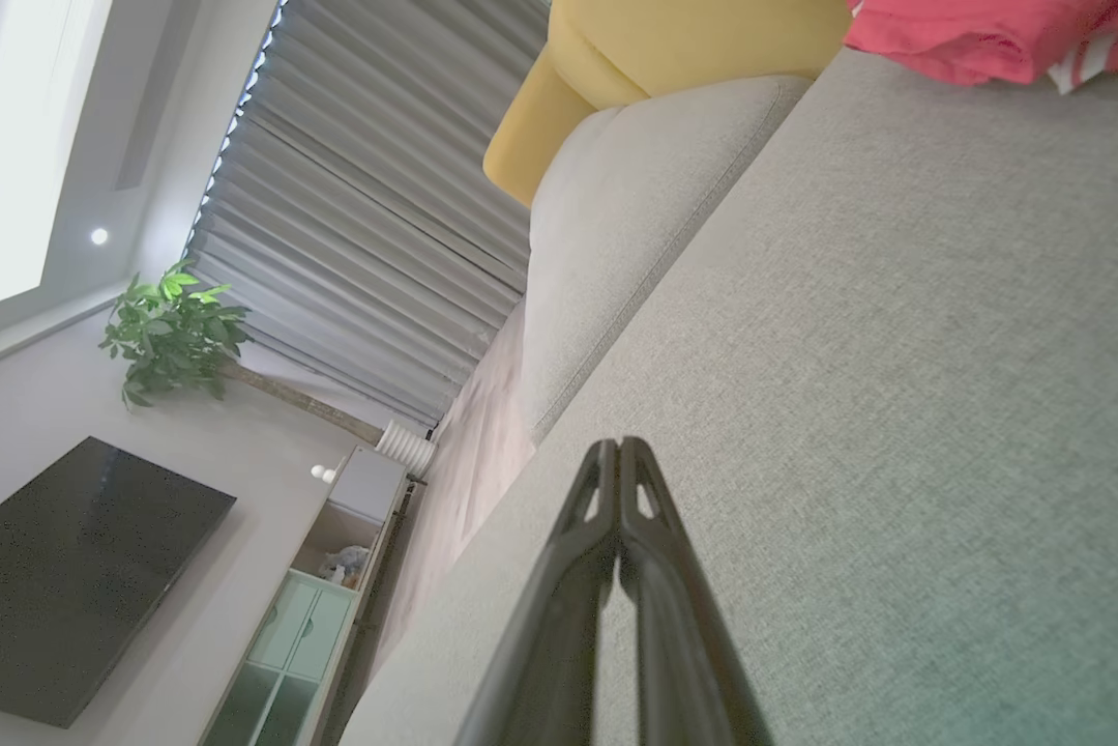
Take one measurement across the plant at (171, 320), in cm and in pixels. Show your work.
Physical span ~ 68.7 cm
Endpoints: (166, 271), (180, 391)
Span in pixels = sqrt((180 - 166)**2 + (391 - 271)**2) = 121 px
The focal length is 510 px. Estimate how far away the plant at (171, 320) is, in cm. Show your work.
Depth = focal length * physical span / span in pixels = 510 * 68.7 / 121 = 289.6 cm
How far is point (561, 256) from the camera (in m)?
0.884
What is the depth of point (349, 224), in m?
3.378
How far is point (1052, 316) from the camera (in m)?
0.137
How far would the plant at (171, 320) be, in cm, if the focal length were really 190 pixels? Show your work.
Depth = focal length * physical span / span in pixels = 190 * 68.7 / 121 = 107.9 cm
